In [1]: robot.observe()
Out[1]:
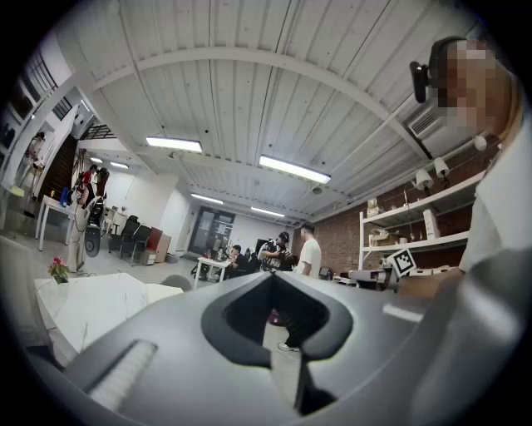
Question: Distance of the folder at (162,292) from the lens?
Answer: The picture puts the folder at (162,292) at a depth of 0.54 meters.

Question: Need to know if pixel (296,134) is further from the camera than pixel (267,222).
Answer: No.

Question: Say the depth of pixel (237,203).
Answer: Along the camera's viewing axis, pixel (237,203) is 4.73 meters out.

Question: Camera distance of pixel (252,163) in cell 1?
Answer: The camera sees pixel (252,163) in cell 1 at a depth of 2.60 meters.

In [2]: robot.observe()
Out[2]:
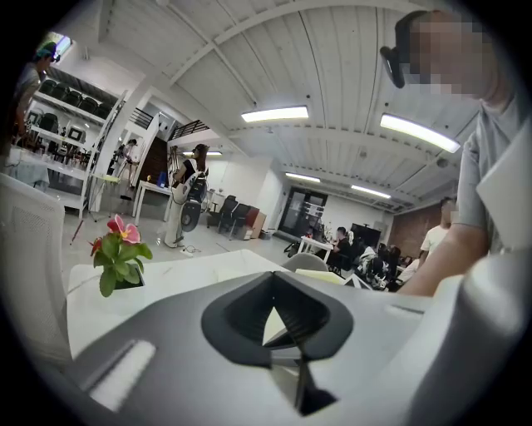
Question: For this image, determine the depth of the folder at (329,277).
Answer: The distance from the camera to the folder at (329,277) comes out to 0.47 meters.

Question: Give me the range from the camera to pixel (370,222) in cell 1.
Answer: Pixel (370,222) in cell 1 sits 1.62 meters from the camera.

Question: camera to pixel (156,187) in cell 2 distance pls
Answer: From where the picture was taken, pixel (156,187) in cell 2 is about 1.82 meters away.

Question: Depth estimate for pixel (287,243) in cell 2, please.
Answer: Looking through the camera, pixel (287,243) in cell 2 is about 4.99 meters away.

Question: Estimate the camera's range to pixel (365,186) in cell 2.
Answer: The camera is separated from pixel (365,186) in cell 2 by 3.38 meters.

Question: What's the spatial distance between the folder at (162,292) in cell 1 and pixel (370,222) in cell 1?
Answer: The straight-line distance between the folder at (162,292) in cell 1 and pixel (370,222) in cell 1 is 2.49 meters.

